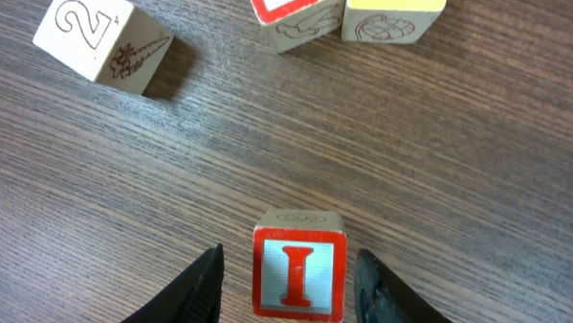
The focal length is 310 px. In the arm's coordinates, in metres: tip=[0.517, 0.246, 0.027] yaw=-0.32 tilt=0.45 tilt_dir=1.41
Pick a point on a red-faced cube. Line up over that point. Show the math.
Red-faced cube: at (298, 236)
Where the gripper would land: (288, 263)
Gap right in the image ≈ 0.003 m
Gap up in the image ≈ 0.009 m
Image right, in the arm's axes = (cos(yaw), sin(yaw)) = (cos(-0.32), sin(-0.32)) = (0.949, -0.315)
Image up, in the arm's axes = (-sin(yaw), cos(yaw)) = (0.315, 0.949)
Move = gap right × image right + gap up × image up = 0.003 × (0.949, -0.315) + 0.009 × (0.315, 0.949) = (0.006, 0.008) m
New position = tip + move = (0.517, 0.246) + (0.006, 0.008) = (0.523, 0.254) m
Distance to move = √(0.006² + 0.008²) = 0.010 m
Lined up before moving (within 0.02 m)? 0.010 < 0.02, so yes
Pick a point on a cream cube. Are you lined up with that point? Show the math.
Cream cube: at (97, 32)
Where the gripper would land: (288, 263)
Gap right in the image ≈ -0.066 m
Gap up in the image ≈ 0.075 m
Image right, in the arm's axes = (cos(yaw), sin(yaw)) = (cos(-0.32), sin(-0.32)) = (0.949, -0.315)
Image up, in the arm's axes = (-sin(yaw), cos(yaw)) = (0.315, 0.949)
Move = gap right × image right + gap up × image up = -0.066 × (0.949, -0.315) + 0.075 × (0.315, 0.949) = (-0.039, 0.092) m
New position = tip + move = (0.517, 0.246) + (-0.039, 0.092) = (0.478, 0.338) m
Distance to move = √((-0.039)² + 0.092²) = 0.100 m
Lined up (within 0.02 m)? 0.100 ≥ 0.02, so no
